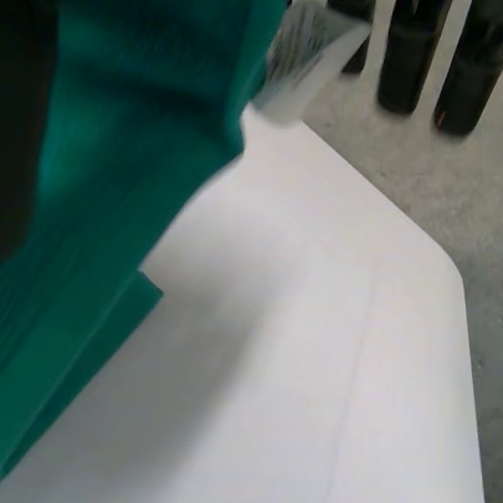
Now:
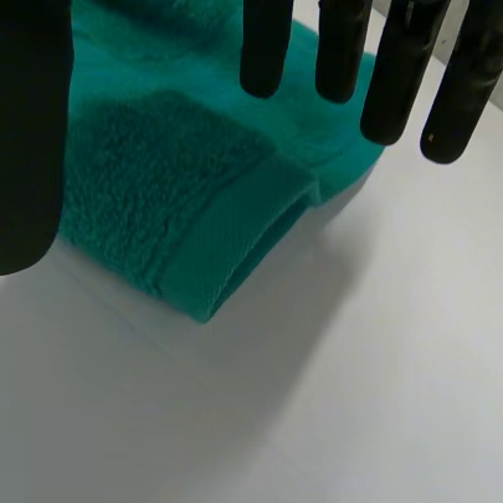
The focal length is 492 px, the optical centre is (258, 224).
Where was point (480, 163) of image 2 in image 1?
[342, 254]
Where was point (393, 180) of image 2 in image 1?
[249, 290]
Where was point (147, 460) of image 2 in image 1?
out of view
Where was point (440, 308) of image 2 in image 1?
[271, 421]
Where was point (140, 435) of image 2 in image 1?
out of view
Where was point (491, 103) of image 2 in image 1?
[368, 182]
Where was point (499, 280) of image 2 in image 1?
[336, 379]
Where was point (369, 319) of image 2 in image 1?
[199, 444]
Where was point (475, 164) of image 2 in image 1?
[336, 256]
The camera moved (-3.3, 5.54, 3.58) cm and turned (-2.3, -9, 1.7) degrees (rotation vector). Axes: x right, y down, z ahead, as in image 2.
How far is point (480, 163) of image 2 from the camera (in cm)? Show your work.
Match in image 1: (342, 254)
Lens distortion: small
With the camera's turn undone = (342, 254) rotated by (2.3, 9, -1.7) degrees = (425, 231)
Disparity in y = 231 - 163 = 68 px
Pixels from centre = 231 - 224 = 7 px
Depth = (focal length * move down - pixels from centre * move ahead) / disparity = (492 * 5.54 - 7 * 3.58) / 68 = (2725.68 - 25.06) / 68 = 2700.62 / 68 = 39.7 cm
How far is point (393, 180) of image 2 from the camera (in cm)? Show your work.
Match in image 1: (249, 290)
Lens distortion: small
With the camera's turn undone = (249, 290) rotated by (2.3, 9, -1.7) degrees = (328, 270)
Disparity in y = 270 - 180 = 90 px
Pixels from centre = 270 - 224 = 46 px
Depth = (focal length * move down - pixels from centre * move ahead) / disparity = (492 * 5.54 - 46 * 3.58) / 90 = (2725.68 - 164.68) / 90 = 2561 / 90 = 28.5 cm
